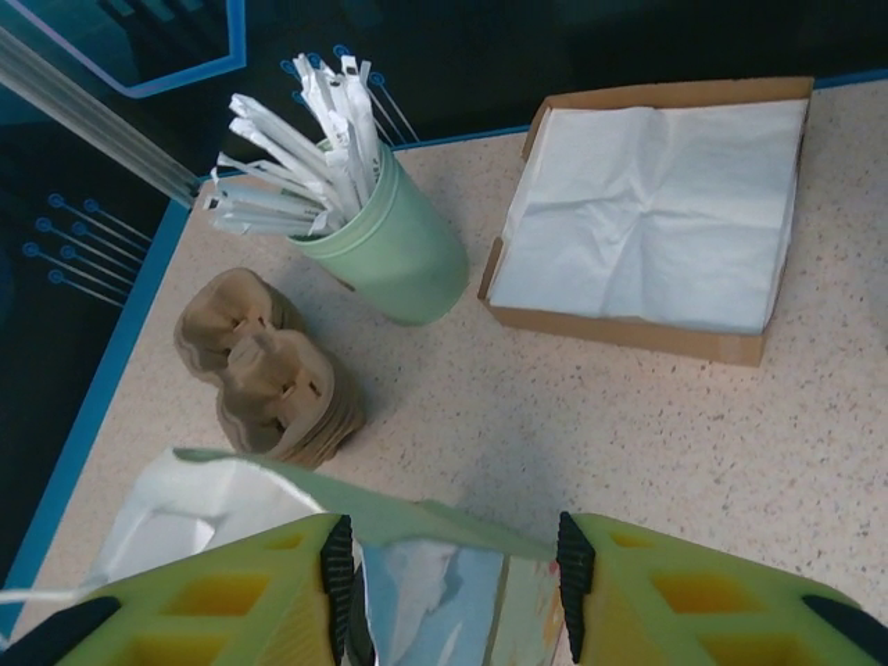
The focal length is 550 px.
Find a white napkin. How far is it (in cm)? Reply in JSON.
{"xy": [652, 214], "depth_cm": 41.4}
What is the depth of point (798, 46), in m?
0.436
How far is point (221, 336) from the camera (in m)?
0.550
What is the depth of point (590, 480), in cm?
40.4
